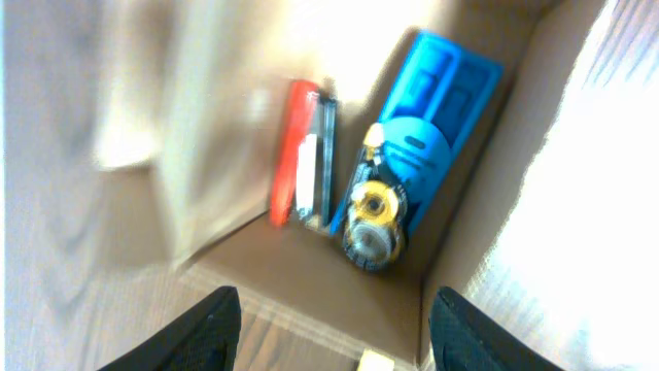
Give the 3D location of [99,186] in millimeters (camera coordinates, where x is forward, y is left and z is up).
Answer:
(317, 223, 0)

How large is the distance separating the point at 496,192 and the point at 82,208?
37.0 centimetres

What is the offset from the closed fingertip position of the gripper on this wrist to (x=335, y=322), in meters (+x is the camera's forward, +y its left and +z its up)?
(0.078, -0.003, -0.037)

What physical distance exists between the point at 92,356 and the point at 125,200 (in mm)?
208

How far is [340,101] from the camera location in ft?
0.775

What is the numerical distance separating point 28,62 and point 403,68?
0.344 metres

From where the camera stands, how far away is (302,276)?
201mm

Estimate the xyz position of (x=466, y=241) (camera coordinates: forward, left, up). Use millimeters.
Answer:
(170, -69, -28)

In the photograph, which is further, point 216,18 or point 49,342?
point 49,342

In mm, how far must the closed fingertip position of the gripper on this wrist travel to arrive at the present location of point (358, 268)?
137

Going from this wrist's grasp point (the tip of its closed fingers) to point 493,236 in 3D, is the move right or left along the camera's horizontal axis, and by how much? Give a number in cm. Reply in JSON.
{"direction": "right", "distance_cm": 6.7}

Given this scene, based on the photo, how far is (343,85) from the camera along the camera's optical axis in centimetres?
23.3

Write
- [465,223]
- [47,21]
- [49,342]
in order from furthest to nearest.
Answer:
1. [49,342]
2. [47,21]
3. [465,223]

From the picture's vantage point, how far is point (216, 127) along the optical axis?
166 mm

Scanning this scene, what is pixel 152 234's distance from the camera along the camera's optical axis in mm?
313

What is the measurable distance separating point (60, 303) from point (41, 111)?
0.213 m

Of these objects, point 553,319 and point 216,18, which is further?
point 553,319

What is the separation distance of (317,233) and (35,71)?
30.5 centimetres

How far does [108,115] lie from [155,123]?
3.2 cm

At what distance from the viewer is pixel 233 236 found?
0.217 metres

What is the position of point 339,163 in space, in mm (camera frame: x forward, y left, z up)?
(246, -5, 17)

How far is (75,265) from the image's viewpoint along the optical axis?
13.83 inches

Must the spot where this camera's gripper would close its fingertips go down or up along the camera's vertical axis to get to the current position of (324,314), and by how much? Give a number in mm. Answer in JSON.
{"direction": "down", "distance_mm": 34}

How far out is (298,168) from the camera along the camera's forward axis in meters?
0.237

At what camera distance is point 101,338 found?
36.6 centimetres

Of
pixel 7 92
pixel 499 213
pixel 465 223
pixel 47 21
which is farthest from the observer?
pixel 7 92
